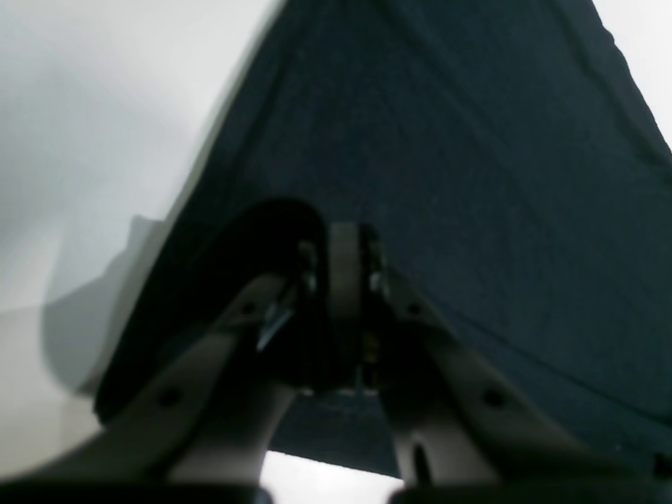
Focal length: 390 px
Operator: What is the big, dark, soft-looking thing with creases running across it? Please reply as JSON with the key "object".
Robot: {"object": "a piece of dark cloth, possibly a garment"}
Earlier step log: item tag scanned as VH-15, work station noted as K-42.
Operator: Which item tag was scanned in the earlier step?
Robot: The item tag scanned earlier was VH-15.
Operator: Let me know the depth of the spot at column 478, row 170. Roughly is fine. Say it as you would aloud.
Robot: ten inches
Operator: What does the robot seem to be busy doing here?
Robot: Handling or folding fabric
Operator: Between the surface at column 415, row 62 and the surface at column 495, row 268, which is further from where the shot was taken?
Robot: the surface at column 495, row 268
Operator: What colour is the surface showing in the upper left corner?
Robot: White or pale grey
